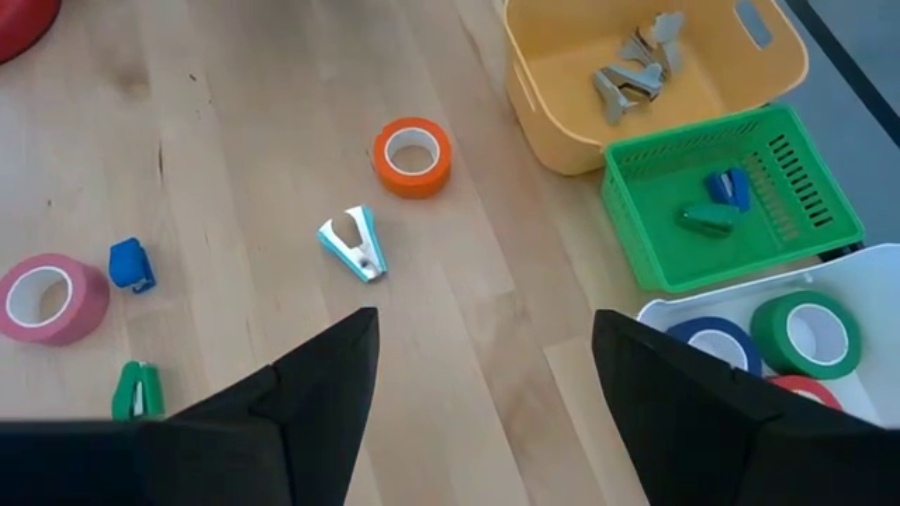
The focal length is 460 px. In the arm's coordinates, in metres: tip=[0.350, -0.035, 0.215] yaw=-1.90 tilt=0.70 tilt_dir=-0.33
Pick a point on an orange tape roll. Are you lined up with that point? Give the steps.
Orange tape roll: pixel (411, 156)
Where the gripper would land if lowered straight down: (461, 383)
Offset right in the picture ≈ -0.042 m
Offset up in the picture ≈ 0.180 m
Picture right, in the arm's axes = (cos(yaw), sin(yaw)) = (cos(-1.90), sin(-1.90)) = (-0.323, -0.946)
Picture up, in the arm's axes = (-sin(yaw), cos(yaw)) = (0.946, -0.323)
Move = offset right * picture right + offset up * picture up = -0.042 * (-0.323, -0.946) + 0.180 * (0.946, -0.323) = (0.184, -0.018) m
New position = tip + move = (0.350, -0.035) + (0.184, -0.018) = (0.534, -0.053) m
Distance to move = sqrt(0.184^2 + (-0.018)^2) = 0.185 m
Lined up (within 0.02 m)? 0.185 >= 0.02, so no
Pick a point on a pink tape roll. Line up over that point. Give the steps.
Pink tape roll: pixel (49, 298)
Where the gripper would land if lowered straight down: (461, 383)
Offset right in the picture ≈ -0.298 m
Offset up in the picture ≈ 0.055 m
Picture right, in the arm's axes = (cos(yaw), sin(yaw)) = (cos(-1.90), sin(-1.90)) = (-0.323, -0.946)
Picture up, in the arm's axes = (-sin(yaw), cos(yaw)) = (0.946, -0.323)
Move = offset right * picture right + offset up * picture up = -0.298 * (-0.323, -0.946) + 0.055 * (0.946, -0.323) = (0.148, 0.264) m
New position = tip + move = (0.350, -0.035) + (0.148, 0.264) = (0.498, 0.229) m
Distance to move = sqrt(0.148^2 + 0.264^2) = 0.303 m
Lined up to begin with (within 0.02 m)? 0.303 >= 0.02, so no
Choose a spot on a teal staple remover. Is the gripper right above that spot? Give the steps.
Teal staple remover: pixel (355, 243)
Where the gripper would land if lowered straight down: (461, 383)
Offset right in the picture ≈ -0.083 m
Offset up in the picture ≈ 0.105 m
Picture right, in the arm's axes = (cos(yaw), sin(yaw)) = (cos(-1.90), sin(-1.90)) = (-0.323, -0.946)
Picture up, in the arm's axes = (-sin(yaw), cos(yaw)) = (0.946, -0.323)
Move = offset right * picture right + offset up * picture up = -0.083 * (-0.323, -0.946) + 0.105 * (0.946, -0.323) = (0.126, 0.045) m
New position = tip + move = (0.350, -0.035) + (0.126, 0.045) = (0.476, 0.010) m
Distance to move = sqrt(0.126^2 + 0.045^2) = 0.134 m
Lined up (within 0.02 m)? 0.134 >= 0.02, so no
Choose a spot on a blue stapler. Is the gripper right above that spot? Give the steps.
Blue stapler: pixel (128, 263)
Where the gripper would land if lowered straight down: (461, 383)
Offset right in the picture ≈ -0.242 m
Offset up in the picture ≈ 0.080 m
Picture right, in the arm's axes = (cos(yaw), sin(yaw)) = (cos(-1.90), sin(-1.90)) = (-0.323, -0.946)
Picture up, in the arm's axes = (-sin(yaw), cos(yaw)) = (0.946, -0.323)
Move = offset right * picture right + offset up * picture up = -0.242 * (-0.323, -0.946) + 0.080 * (0.946, -0.323) = (0.154, 0.203) m
New position = tip + move = (0.350, -0.035) + (0.154, 0.203) = (0.504, 0.168) m
Distance to move = sqrt(0.154^2 + 0.203^2) = 0.255 m
Lined up (within 0.02 m)? 0.255 >= 0.02, so no
